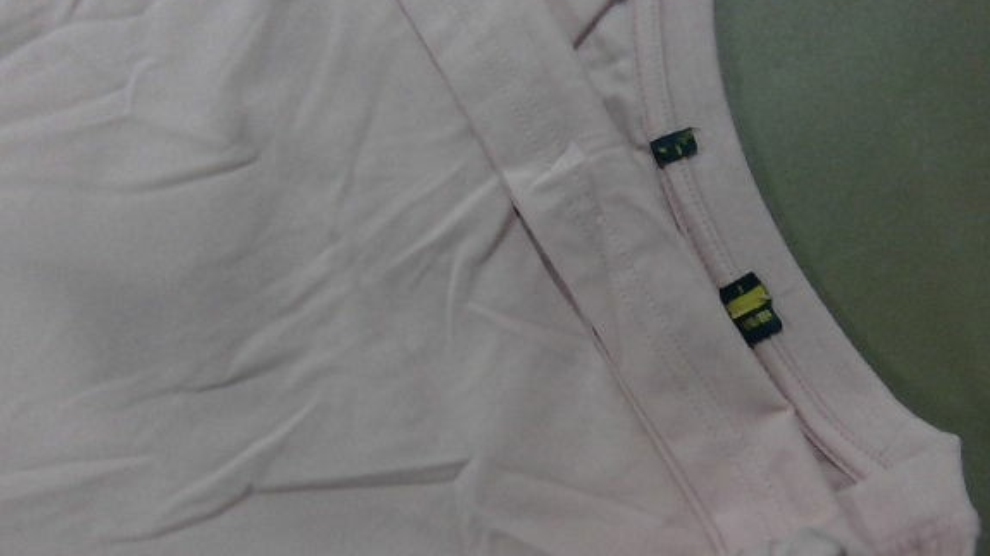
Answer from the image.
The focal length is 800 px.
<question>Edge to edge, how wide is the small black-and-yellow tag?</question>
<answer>about 12mm</answer>
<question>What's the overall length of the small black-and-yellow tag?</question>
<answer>about 18mm</answer>
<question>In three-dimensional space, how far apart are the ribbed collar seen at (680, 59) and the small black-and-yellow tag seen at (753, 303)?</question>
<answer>about 73mm</answer>
